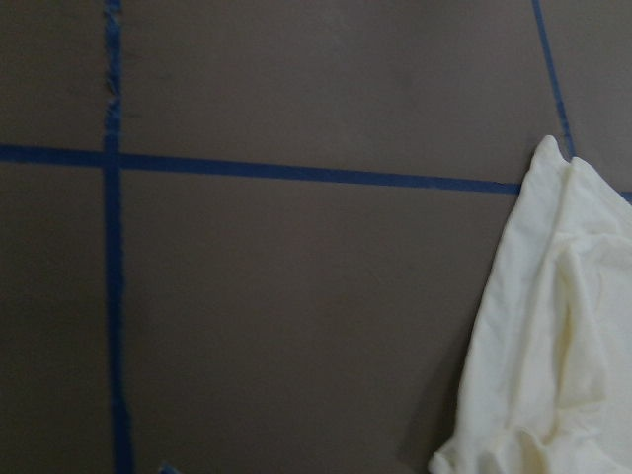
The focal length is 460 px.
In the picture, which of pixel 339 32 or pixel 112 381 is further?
pixel 339 32

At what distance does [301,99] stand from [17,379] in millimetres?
244

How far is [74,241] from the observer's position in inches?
9.99

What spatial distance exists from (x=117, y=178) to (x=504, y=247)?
0.29 metres

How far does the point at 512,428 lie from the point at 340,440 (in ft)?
0.44

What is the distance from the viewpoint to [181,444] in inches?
10.02

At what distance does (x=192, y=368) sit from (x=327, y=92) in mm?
216

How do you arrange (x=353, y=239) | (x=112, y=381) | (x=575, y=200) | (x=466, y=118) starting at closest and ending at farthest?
(x=112, y=381), (x=353, y=239), (x=466, y=118), (x=575, y=200)

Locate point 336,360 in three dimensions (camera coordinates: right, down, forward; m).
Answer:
(0.013, 0.079, 0.301)

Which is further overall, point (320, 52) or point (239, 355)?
point (320, 52)

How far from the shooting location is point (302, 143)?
0.33 m

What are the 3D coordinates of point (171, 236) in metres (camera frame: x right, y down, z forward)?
(-0.087, -0.002, 0.276)

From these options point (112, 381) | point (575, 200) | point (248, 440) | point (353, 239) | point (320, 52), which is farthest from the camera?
point (575, 200)

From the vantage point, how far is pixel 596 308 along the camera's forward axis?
1.328ft

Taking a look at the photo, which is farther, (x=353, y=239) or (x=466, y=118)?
(x=466, y=118)

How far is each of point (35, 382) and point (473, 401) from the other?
0.28m

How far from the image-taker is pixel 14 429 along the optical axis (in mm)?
226

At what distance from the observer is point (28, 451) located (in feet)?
0.74

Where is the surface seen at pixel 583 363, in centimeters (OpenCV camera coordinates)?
(21.9, 10.2, 37.6)

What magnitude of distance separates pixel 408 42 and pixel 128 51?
223 mm

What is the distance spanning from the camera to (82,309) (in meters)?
0.25

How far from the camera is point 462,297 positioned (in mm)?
350

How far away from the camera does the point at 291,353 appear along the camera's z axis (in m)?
0.29
